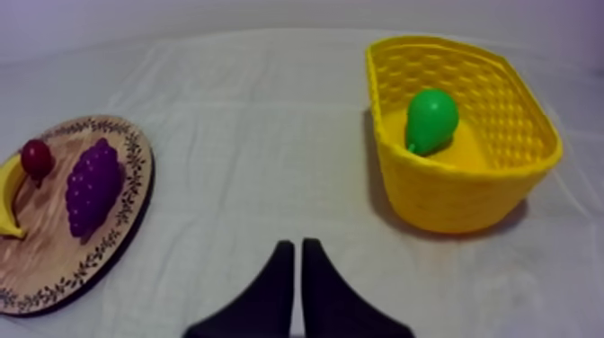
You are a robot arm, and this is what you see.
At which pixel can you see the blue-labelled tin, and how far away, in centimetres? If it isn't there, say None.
None
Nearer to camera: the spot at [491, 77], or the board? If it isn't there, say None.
the board
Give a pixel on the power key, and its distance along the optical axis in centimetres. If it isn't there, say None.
None
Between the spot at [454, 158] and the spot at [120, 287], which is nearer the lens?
the spot at [120, 287]
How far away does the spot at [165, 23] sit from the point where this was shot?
59.4 centimetres
